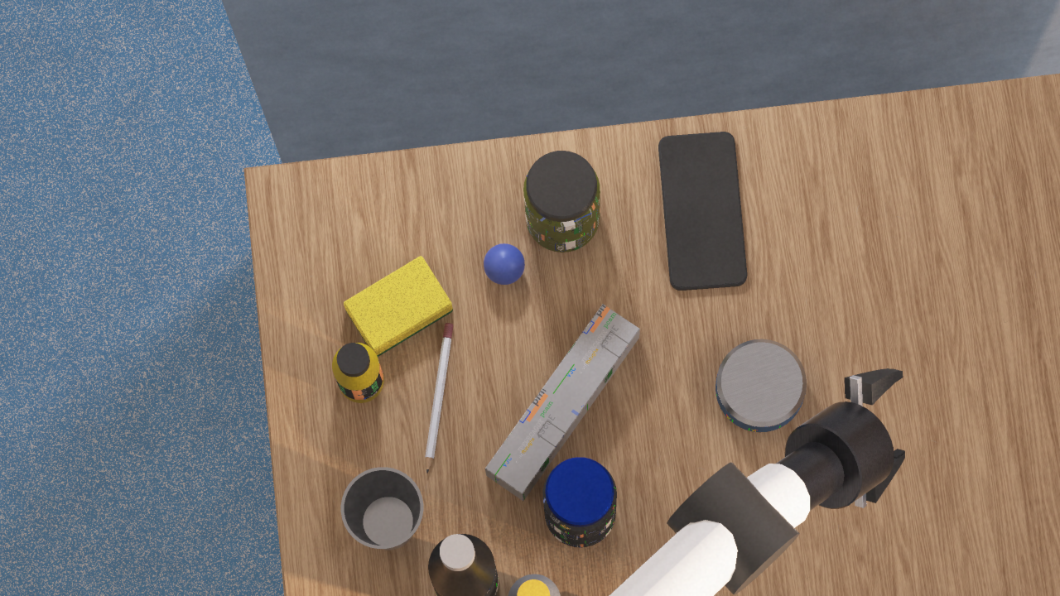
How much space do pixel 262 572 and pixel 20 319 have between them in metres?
0.460

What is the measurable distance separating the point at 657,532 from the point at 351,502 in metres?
0.292

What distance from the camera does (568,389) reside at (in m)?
2.714

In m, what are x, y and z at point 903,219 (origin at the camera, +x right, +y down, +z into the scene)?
(0.361, -0.076, 2.787)

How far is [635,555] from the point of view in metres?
2.715

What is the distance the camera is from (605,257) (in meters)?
2.784

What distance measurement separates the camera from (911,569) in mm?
2707

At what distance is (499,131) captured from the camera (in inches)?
135.59

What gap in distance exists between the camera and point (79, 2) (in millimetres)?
3814

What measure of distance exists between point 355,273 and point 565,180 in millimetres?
244

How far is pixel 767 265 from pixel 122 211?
1231 millimetres

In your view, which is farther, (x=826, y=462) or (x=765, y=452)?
(x=765, y=452)

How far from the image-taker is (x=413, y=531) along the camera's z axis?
2.641 m

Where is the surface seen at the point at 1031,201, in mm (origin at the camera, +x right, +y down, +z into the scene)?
(486, -93, 2789)

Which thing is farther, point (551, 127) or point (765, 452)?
point (551, 127)

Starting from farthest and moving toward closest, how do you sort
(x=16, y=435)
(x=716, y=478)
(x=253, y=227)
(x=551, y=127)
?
1. (x=16, y=435)
2. (x=551, y=127)
3. (x=253, y=227)
4. (x=716, y=478)

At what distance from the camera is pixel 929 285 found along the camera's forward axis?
2771 millimetres
